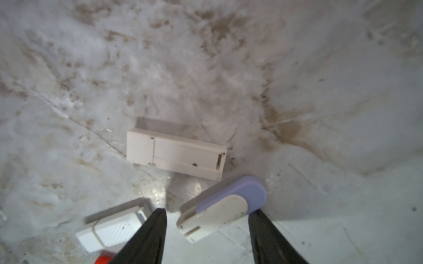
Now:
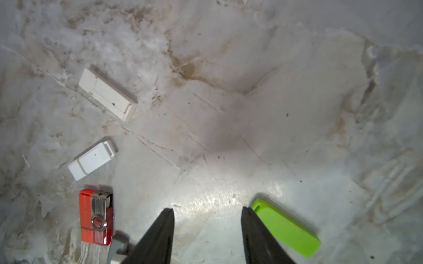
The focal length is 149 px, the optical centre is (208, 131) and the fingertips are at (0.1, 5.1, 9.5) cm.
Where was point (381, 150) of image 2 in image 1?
out of view
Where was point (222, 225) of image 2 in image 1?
out of view
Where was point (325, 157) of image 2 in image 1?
out of view
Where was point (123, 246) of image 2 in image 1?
out of view
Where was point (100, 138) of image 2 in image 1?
[127, 200]
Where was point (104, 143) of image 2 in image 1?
[138, 211]
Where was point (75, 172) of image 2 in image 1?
[87, 243]
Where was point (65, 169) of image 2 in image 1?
[68, 230]
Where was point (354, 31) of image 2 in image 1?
out of view
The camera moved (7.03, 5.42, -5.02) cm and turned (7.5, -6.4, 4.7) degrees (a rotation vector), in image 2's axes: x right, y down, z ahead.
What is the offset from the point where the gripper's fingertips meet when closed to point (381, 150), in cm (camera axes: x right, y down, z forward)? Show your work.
In image 1: out of view, so can't triangulate
Depth by eye: about 10.9 cm
Right of the camera: about 12.8 cm
Down from the camera: about 1.3 cm
From the fingertips = (right, down, depth) - fingertips = (12.8, 1.3, 10.9) - (0.1, 5.1, 9.5) = (12.7, -3.8, 1.4) cm
Between the fingers? no
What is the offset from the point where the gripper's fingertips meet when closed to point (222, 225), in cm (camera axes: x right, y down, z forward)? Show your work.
In image 1: out of view, so can't triangulate
Depth by eye: about 14.0 cm
Right of the camera: about 1.3 cm
Down from the camera: about 8.3 cm
From the fingertips = (right, down, depth) - fingertips = (1.3, 8.3, 14.0) - (0.1, 5.1, 9.5) = (1.2, 3.2, 4.5) cm
Between the fingers? no
